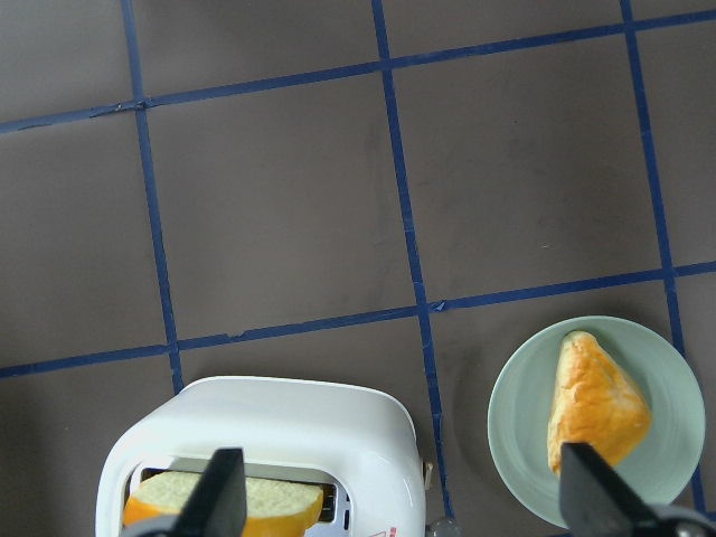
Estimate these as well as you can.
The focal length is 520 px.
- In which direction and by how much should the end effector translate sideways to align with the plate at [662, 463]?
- Right 10.8 inches.
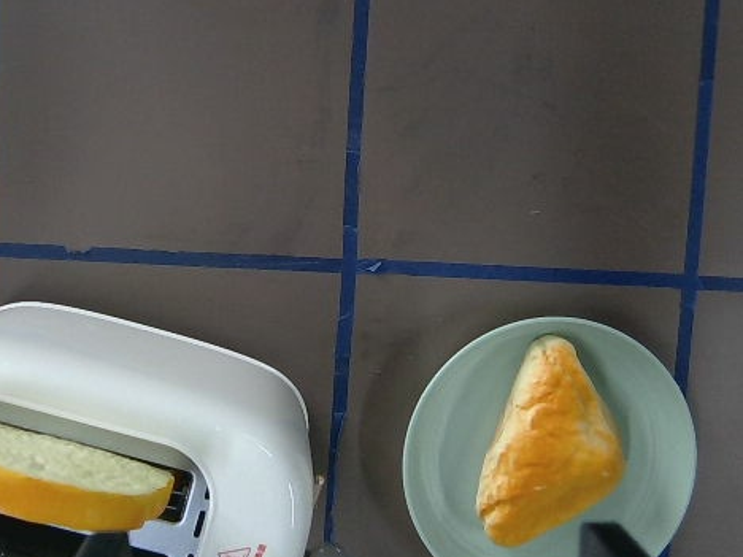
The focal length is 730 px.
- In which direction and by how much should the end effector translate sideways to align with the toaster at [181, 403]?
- Left 2.7 inches.
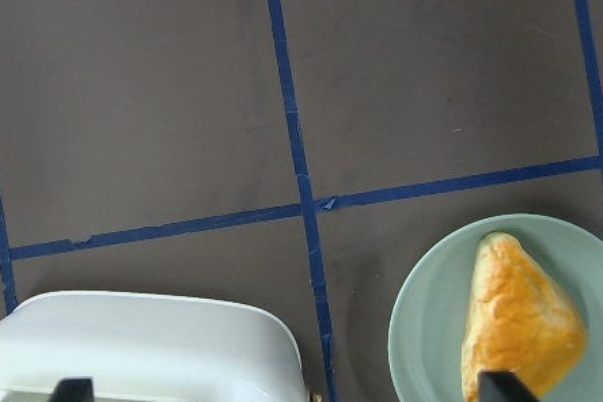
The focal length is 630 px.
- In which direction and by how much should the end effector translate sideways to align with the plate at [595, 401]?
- Right 10.6 inches.
